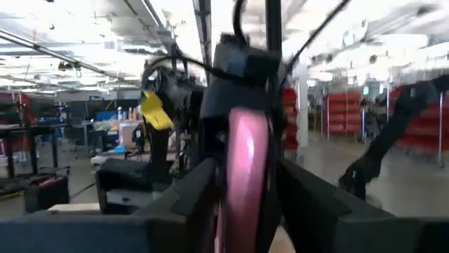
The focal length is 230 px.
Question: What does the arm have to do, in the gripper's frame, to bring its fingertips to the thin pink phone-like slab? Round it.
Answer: 0 cm to the right, 2 cm up, 1 cm back

